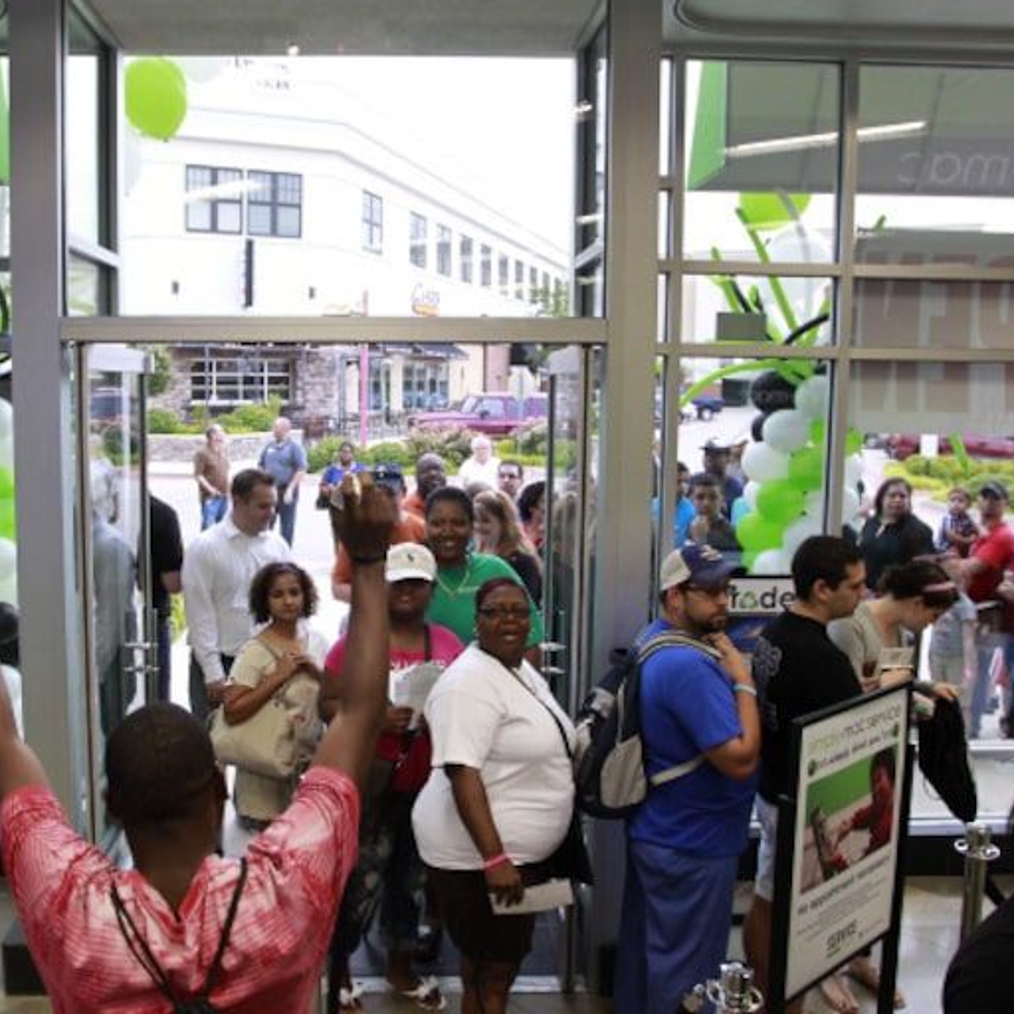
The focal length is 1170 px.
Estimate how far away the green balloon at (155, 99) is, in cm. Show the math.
Edge pixels: (157, 57), (157, 141)
Physical span ≈ 32.4 cm
Span in pixels = 141 − 57 = 84 px
Distance from the camera = focal length × physical span ÷ span in pixels = 1170 × 32.4 ÷ 84 = 451.3 cm
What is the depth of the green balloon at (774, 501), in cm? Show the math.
Edge pixels: (750, 501), (806, 501)
Physical span ≈ 23.1 cm
Span in pixels = 806 − 750 = 56 px
Distance from the camera = focal length × physical span ÷ span in pixels = 1170 × 23.1 ÷ 56 = 482.6 cm
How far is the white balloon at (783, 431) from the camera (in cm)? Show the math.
Edge pixels: (761, 431), (810, 431)
Physical span ≈ 20.0 cm
Span in pixels = 810 − 761 = 49 px
Distance from the camera = focal length × physical span ÷ span in pixels = 1170 × 20.0 ÷ 49 = 477.6 cm
